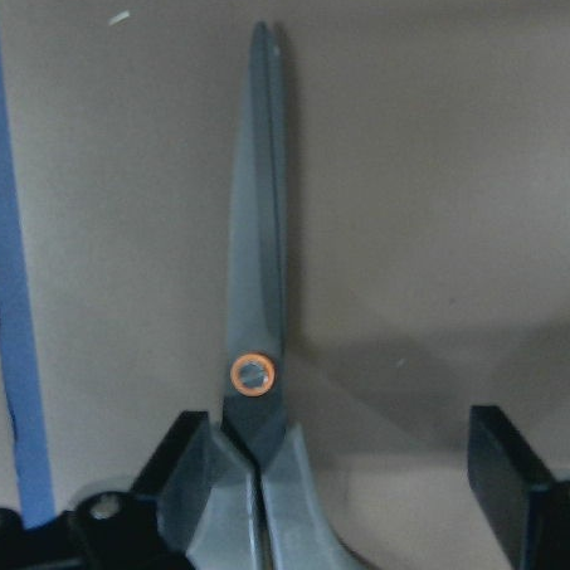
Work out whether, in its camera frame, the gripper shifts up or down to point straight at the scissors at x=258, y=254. up
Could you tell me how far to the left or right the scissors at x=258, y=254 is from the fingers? left by 0.8 inches
